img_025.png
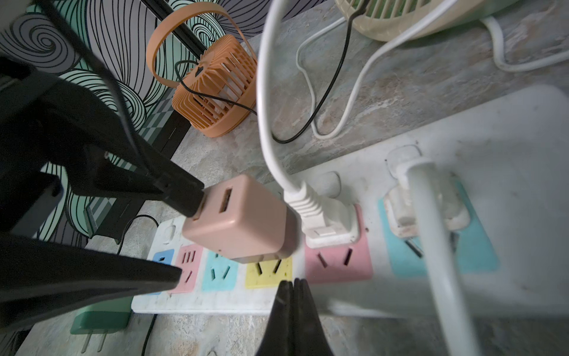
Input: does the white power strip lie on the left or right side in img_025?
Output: right
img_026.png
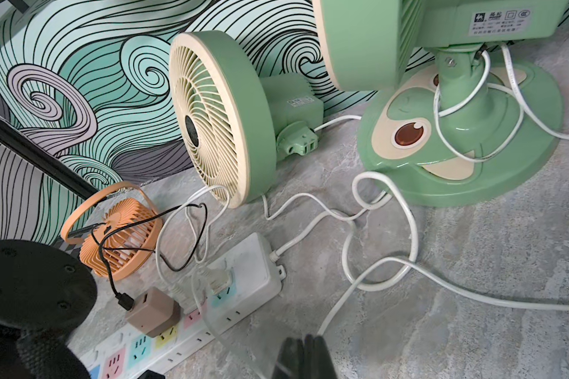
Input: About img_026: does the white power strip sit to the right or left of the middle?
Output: left
